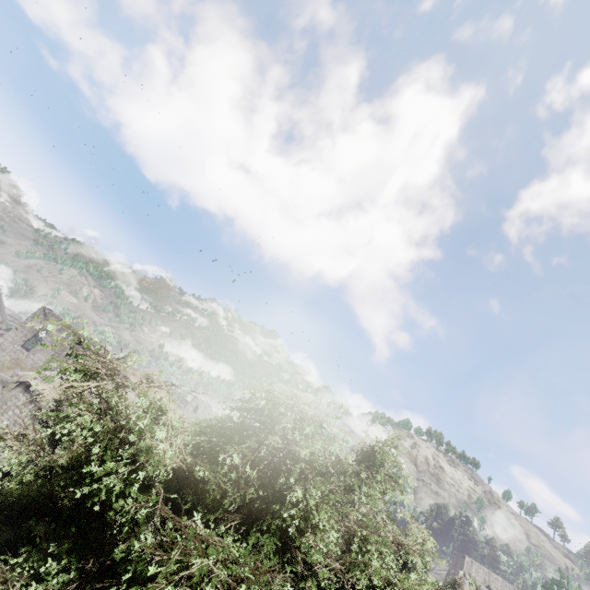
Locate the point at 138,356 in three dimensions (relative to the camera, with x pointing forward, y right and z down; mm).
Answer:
(4301, -2278, 894)

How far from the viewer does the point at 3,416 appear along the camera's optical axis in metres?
14.6

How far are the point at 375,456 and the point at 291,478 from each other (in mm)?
1416

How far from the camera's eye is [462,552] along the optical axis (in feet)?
210

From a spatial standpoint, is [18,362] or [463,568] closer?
[18,362]

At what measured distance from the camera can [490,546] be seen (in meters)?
73.9

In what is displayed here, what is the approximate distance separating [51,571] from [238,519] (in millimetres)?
2511

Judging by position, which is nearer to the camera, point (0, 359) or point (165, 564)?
point (165, 564)

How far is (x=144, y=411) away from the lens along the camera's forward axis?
6449mm

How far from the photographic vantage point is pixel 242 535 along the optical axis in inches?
174

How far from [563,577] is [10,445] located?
46.2 metres

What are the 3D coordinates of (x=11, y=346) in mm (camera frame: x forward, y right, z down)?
(29734, -28573, 5157)

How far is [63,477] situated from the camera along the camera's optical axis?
252 inches

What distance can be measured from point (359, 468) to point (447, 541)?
8687cm

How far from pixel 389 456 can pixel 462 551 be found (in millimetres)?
86864

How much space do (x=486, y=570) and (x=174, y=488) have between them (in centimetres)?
5157

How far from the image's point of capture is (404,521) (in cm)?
7575

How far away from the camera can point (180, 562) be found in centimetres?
351

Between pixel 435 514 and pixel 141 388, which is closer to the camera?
pixel 141 388

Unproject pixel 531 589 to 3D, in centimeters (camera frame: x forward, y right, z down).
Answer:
(6531, 5235, 6521)

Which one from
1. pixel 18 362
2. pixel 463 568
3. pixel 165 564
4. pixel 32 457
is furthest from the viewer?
pixel 463 568

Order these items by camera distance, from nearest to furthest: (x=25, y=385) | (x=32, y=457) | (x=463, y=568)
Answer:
(x=32, y=457), (x=25, y=385), (x=463, y=568)

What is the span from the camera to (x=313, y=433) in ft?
13.0
